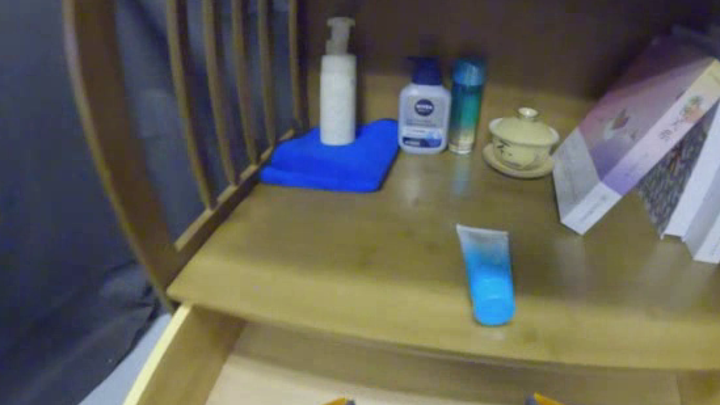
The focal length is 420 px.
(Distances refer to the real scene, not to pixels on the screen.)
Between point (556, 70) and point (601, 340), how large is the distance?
37.3cm

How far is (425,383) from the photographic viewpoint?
0.371 meters

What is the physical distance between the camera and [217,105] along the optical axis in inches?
15.96

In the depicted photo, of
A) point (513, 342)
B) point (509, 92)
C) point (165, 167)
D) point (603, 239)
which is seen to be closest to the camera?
point (513, 342)

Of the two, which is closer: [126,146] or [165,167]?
[126,146]

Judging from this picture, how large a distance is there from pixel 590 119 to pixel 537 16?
16.1cm

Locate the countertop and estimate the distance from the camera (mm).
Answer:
(335, 265), 365 mm

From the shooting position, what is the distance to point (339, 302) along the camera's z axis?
325 mm

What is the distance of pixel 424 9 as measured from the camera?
473mm

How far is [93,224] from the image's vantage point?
1067 millimetres

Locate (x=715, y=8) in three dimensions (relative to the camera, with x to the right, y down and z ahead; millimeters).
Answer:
(404, -296, 319)

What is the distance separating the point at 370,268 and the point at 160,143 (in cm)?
104.6

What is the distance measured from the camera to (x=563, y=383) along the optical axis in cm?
34.4

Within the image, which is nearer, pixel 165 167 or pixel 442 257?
pixel 442 257

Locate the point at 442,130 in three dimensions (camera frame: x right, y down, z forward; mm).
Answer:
(101, -105, 519)

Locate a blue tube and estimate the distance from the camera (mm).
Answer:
[487, 273], 309 mm

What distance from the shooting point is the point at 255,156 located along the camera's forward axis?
48.9 centimetres

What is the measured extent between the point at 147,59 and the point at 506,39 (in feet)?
3.171

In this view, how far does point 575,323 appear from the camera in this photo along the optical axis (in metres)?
0.285
